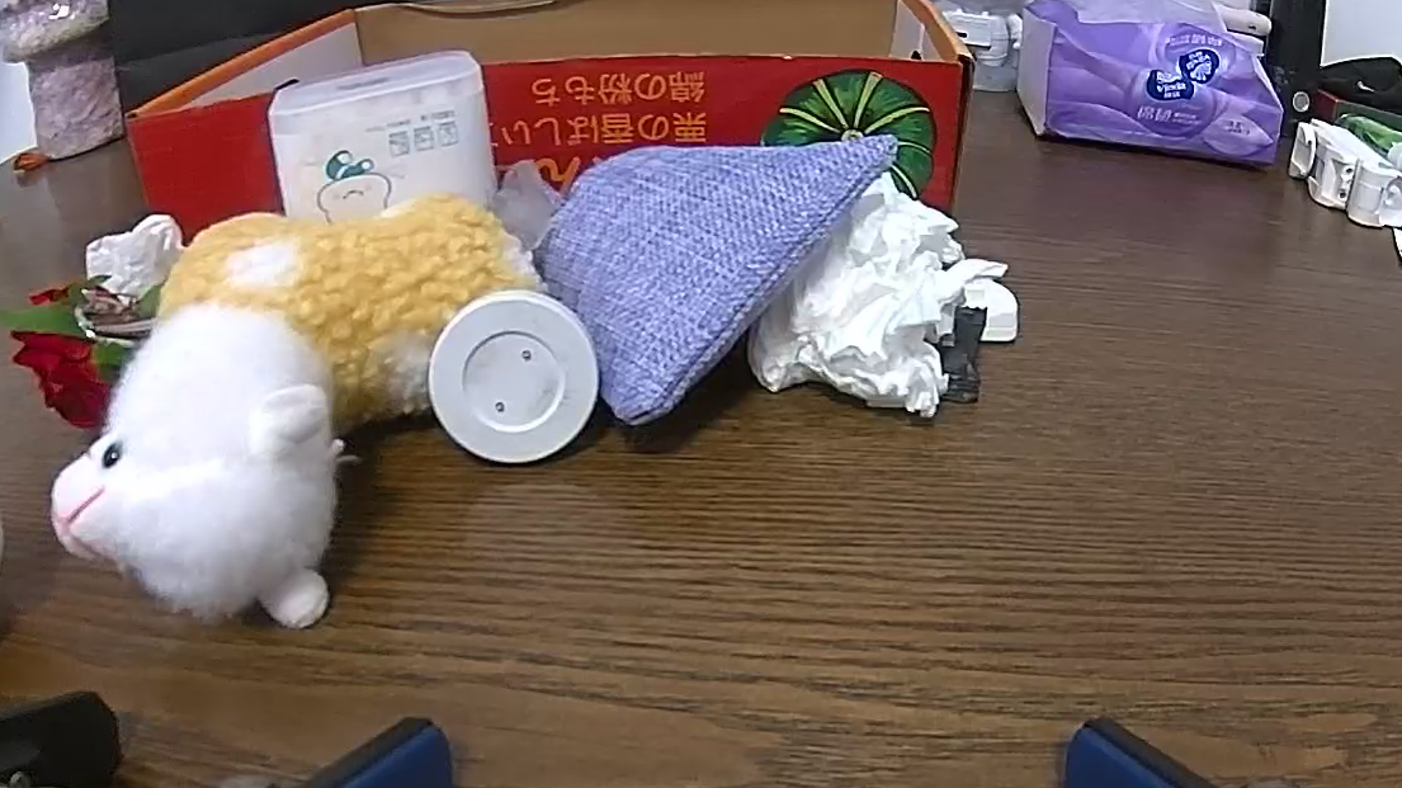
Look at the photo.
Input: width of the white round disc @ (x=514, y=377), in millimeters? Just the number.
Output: 41
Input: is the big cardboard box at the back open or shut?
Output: open
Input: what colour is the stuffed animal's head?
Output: white
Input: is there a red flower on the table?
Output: yes, on the left
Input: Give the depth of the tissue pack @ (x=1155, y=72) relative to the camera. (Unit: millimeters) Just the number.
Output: 421
